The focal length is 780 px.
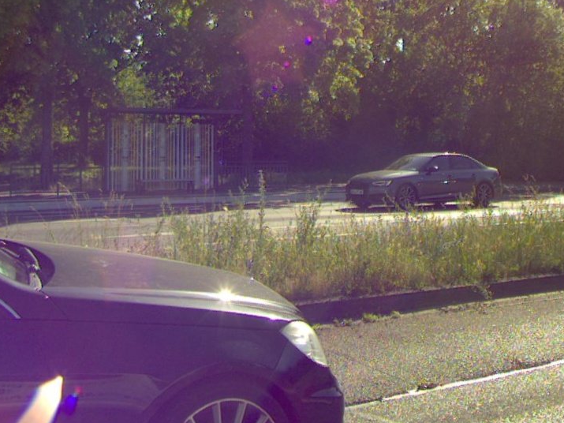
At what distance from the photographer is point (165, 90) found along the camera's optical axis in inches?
1526

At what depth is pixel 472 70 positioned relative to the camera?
3717cm

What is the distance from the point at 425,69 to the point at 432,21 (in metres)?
2.87

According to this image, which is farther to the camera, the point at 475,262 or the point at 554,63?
the point at 554,63

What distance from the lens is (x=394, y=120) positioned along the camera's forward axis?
37101 mm

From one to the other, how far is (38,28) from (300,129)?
16472mm

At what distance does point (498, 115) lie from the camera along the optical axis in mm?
36375

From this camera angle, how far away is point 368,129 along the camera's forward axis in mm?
37433

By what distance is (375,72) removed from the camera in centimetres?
3566

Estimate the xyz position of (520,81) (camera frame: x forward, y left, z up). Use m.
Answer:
(36.30, -11.00, 5.83)

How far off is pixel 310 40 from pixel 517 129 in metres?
13.9

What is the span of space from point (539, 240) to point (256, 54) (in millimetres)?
19394

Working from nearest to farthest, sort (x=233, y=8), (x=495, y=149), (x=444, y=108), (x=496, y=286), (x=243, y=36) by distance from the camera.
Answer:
(x=496, y=286) < (x=233, y=8) < (x=243, y=36) < (x=444, y=108) < (x=495, y=149)

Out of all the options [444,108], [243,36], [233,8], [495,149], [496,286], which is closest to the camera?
[496,286]

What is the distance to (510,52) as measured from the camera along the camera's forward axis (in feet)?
116

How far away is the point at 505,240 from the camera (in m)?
8.81

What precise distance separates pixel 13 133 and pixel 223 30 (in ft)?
62.5

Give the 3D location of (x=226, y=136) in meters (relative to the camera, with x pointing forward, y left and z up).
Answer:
(36.41, 2.62, 3.39)

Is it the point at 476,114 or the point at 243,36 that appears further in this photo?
the point at 476,114

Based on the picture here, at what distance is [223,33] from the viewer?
89.7 ft

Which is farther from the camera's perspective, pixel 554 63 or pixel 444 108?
pixel 554 63

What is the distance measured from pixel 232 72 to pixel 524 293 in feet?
67.2

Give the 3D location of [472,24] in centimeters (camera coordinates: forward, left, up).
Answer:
(3553, -872, 829)
